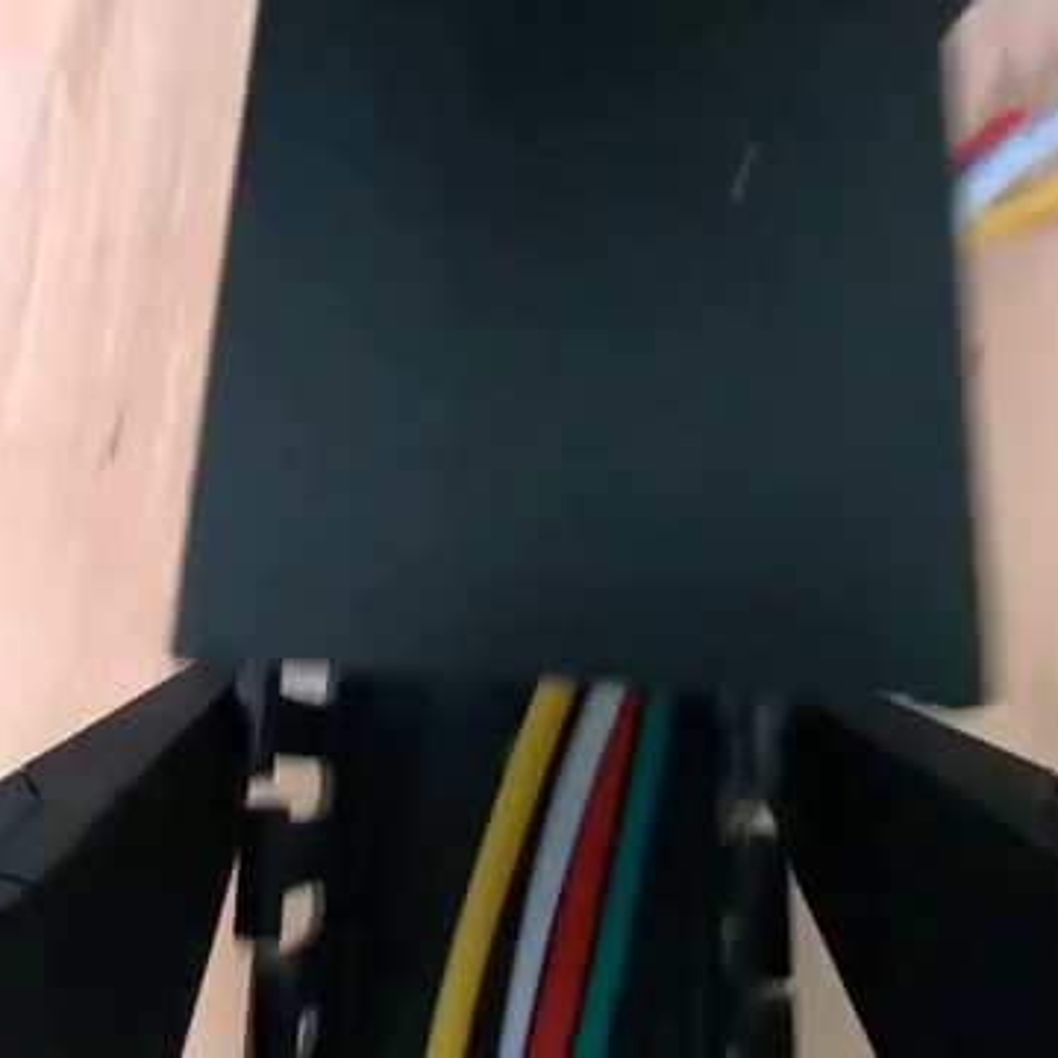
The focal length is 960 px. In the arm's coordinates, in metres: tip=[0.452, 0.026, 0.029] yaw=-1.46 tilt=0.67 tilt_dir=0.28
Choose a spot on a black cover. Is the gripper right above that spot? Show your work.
Black cover: at (703, 471)
Spot straight below the gripper: (515, 702)
Error right in the picture ≈ 0.018 m
Error up in the picture ≈ 0.013 m
Picture right, in the arm's axes = (cos(yaw), sin(yaw)) = (cos(-1.46), sin(-1.46)) = (0.111, -0.994)
Picture up, in the arm's axes = (-sin(yaw), cos(yaw)) = (0.994, 0.111)
Move = error right · picture right + error up · picture up = 0.018 · (0.111, -0.994) + 0.013 · (0.994, 0.111) = (0.015, -0.016) m
Target = tip + move = (0.452, 0.026) + (0.015, -0.016) = (0.467, 0.010) m
Distance to move = √(0.015² + (-0.016)²) = 0.022 m
Lined up (within 0.02 m)? 0.022 ≥ 0.02, so no
